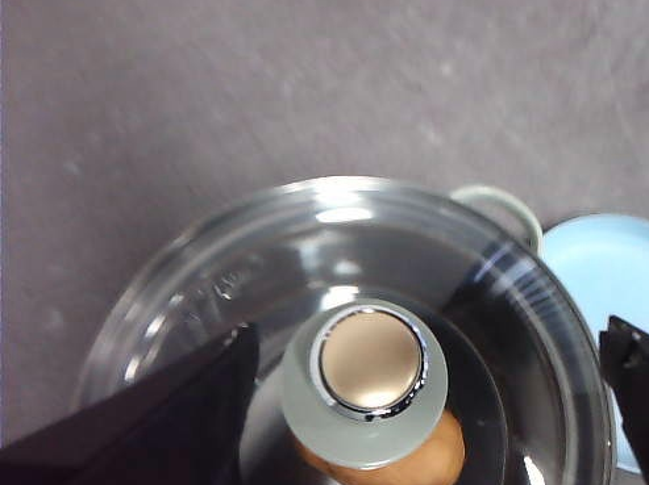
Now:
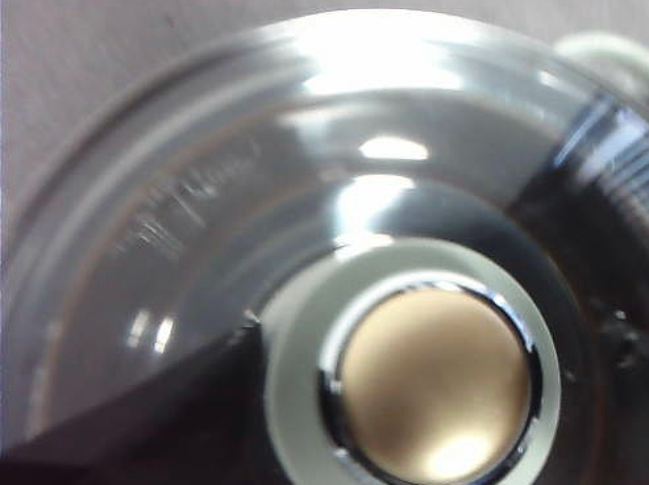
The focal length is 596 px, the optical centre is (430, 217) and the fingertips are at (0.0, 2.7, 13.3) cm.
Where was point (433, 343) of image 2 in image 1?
[369, 338]
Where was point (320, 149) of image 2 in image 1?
[307, 265]
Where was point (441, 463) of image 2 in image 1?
[374, 398]
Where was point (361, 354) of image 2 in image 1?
[332, 344]
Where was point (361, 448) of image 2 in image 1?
[333, 391]
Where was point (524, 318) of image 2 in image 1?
[424, 332]
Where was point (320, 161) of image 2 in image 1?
[307, 274]
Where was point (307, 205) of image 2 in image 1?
[297, 306]
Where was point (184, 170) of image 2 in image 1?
[218, 278]
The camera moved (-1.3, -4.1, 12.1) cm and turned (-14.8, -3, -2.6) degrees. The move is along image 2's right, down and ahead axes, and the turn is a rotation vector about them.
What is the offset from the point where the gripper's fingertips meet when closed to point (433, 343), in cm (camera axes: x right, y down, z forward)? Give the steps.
In image 1: (369, 338)
Lens distortion: small
With the camera's turn undone = (369, 338) rotated by (14.8, 3, 2.6) degrees = (400, 180)
Parallax in y = 180 - 343 = -163 px
Pixels from centre = 180 - 217 = -37 px
Depth = (focal length * move down - pixels from centre * move ahead) / parallax = (596 * (-4.1) - (-37) * 12.1) / (-163) = (-2443.6 - (-447.7)) / (-163) = -1995.9 / (-163) = 12.2 cm
Right of the camera = (x - centre x) * depth / focal length = (433 - 430) * 12.2 / 596 = 0.1 cm
Down from the camera = (y - centre y) * depth / focal length = (343 - 217) * 12.2 / 596 = 2.6 cm
Offset = (right, down, depth) - fingertips = (0.1, 2.6, 12.2) - (0.0, 2.7, 13.3) = (0.1, -0.1, -1.1) cm
Between the fingers? yes
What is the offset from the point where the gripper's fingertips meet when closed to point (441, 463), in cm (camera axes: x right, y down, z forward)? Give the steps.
In image 1: (374, 398)
Lens distortion: small
With the camera's turn undone = (374, 398) rotated by (14.8, 3, 2.6) degrees = (403, 237)
Parallax in y = 237 - 463 = -226 px
Pixels from centre = 237 - 217 = 20 px
Depth = (focal length * move down - pixels from centre * move ahead) / parallax = (596 * (-4.1) - 20 * 12.1) / (-226) = (-2443.6 - 242) / (-226) = -2685.6 / (-226) = 11.9 cm
Right of the camera = (x - centre x) * depth / focal length = (441 - 430) * 11.9 / 596 = 0.2 cm
Down from the camera = (y - centre y) * depth / focal length = (463 - 217) * 11.9 / 596 = 4.9 cm
Offset = (right, down, depth) - fingertips = (0.2, 4.9, 11.9) - (0.0, 2.7, 13.3) = (0.2, 2.2, -1.4) cm
Between the fingers? maybe
